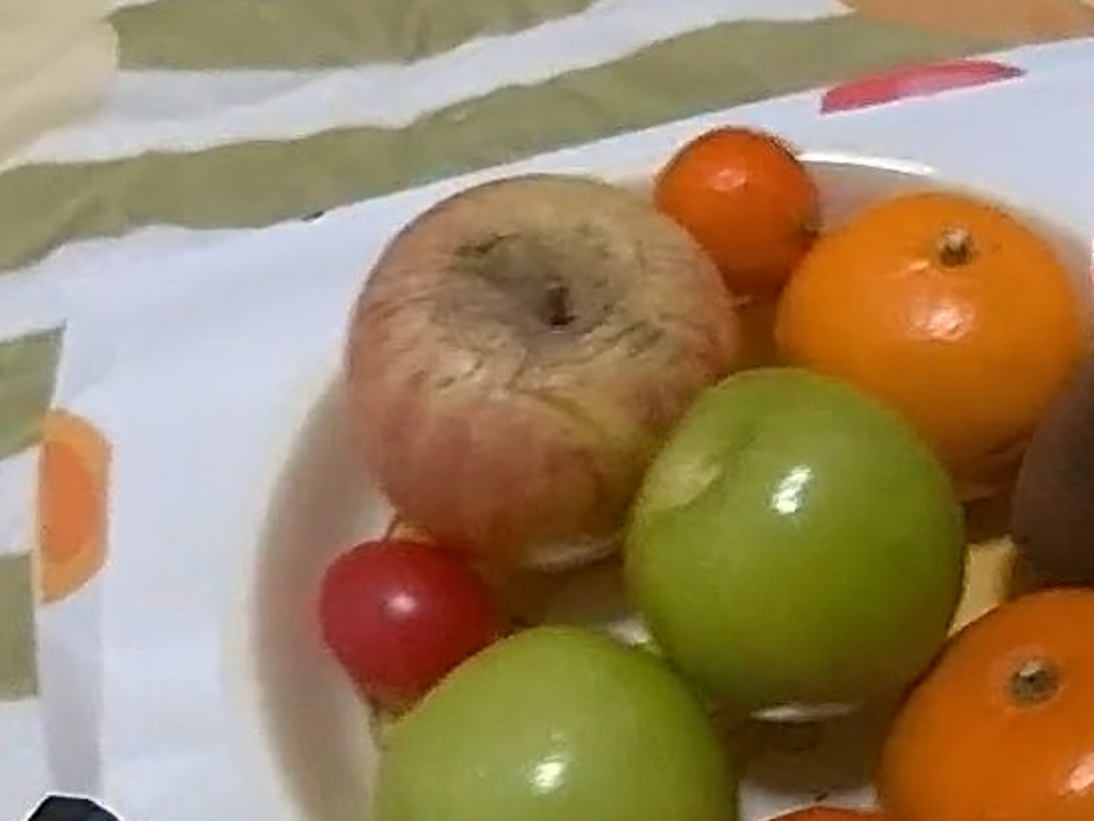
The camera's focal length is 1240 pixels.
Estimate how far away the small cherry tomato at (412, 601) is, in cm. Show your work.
True size ≈ 2.8 cm
Edges: (335, 660), (463, 563)
Size in the image = sqrt((463 - 335)^2 + (660 - 563)^2) = 161 px
Distance from the camera = focal length * true size / size in the image = 1240 * 2.8 / 161 = 21.6 cm
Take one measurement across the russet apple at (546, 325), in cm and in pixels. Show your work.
True size ≈ 7.3 cm
Edges: (406, 527), (641, 189)
Size in the image = sqrt((641 - 406)^2 + (527 - 189)^2) = 412 px
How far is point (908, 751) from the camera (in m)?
0.176
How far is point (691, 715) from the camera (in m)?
0.176
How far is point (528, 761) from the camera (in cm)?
16.8
